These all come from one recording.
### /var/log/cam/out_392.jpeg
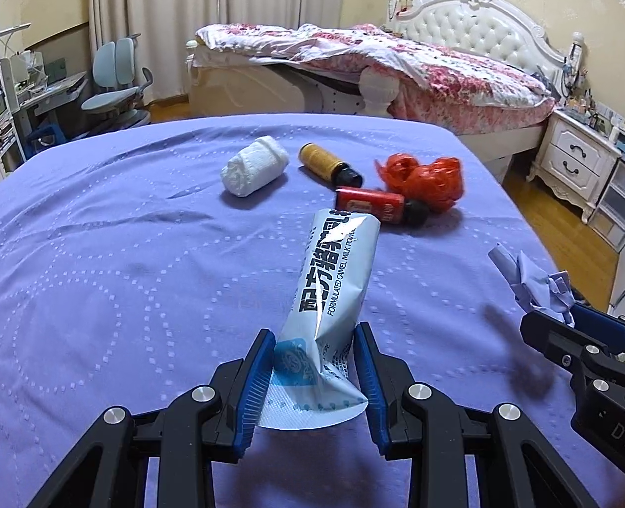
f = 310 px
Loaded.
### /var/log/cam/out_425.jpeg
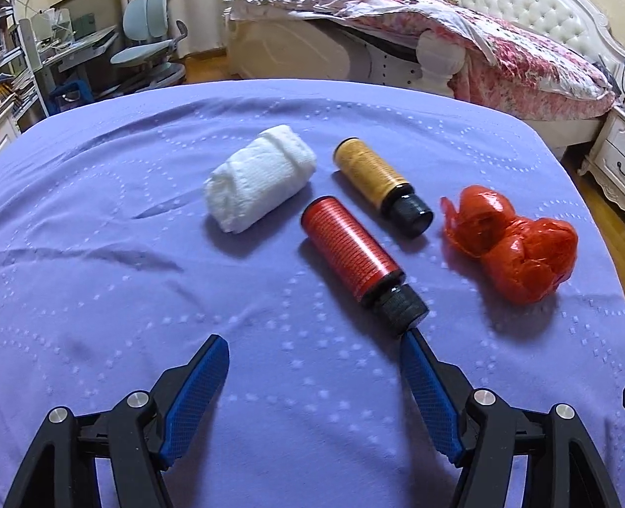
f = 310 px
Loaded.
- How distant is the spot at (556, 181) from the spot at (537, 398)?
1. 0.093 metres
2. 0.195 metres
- 2
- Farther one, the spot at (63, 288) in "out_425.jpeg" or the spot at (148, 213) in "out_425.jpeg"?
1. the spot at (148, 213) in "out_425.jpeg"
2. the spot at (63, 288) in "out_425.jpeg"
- 1
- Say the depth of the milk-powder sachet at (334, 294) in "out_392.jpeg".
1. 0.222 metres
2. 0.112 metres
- 2
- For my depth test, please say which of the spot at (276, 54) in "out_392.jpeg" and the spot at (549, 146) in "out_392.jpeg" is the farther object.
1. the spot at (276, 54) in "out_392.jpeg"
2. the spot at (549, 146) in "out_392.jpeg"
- 2
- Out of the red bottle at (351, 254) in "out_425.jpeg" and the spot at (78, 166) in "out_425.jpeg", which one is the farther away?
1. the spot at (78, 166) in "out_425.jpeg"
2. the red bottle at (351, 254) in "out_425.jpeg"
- 1
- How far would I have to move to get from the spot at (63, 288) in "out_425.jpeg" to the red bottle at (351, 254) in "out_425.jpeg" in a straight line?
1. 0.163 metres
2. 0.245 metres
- 1
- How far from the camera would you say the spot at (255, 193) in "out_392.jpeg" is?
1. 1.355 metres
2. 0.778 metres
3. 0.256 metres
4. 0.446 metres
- 3
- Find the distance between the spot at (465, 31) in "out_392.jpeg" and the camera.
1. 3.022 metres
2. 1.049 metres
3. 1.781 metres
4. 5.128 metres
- 3
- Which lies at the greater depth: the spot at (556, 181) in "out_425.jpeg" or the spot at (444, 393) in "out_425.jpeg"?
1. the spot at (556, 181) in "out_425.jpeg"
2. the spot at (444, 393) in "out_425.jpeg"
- 1
